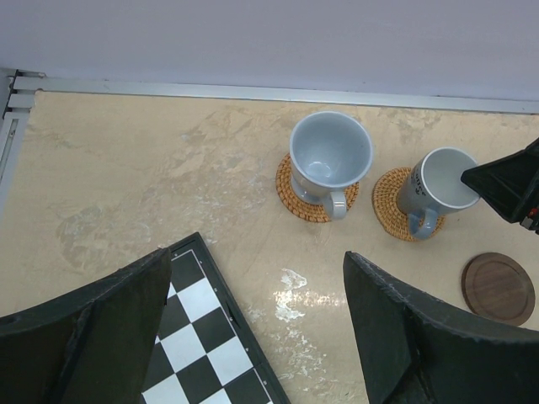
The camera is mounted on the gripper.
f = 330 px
Q1. Relative to my gripper, is the orange-tan coaster at <309, 212> on the left or the right?
A1. For the orange-tan coaster at <309, 212>, it's right.

Q2. distance from fingertips to the dark brown coaster at <498, 292>?
A2. Something like 0.383 m.

Q3. How far is the orange-tan coaster at <309, 212> in front of your fingers, counting only the direction they point?
A3. 0.186 m or so.

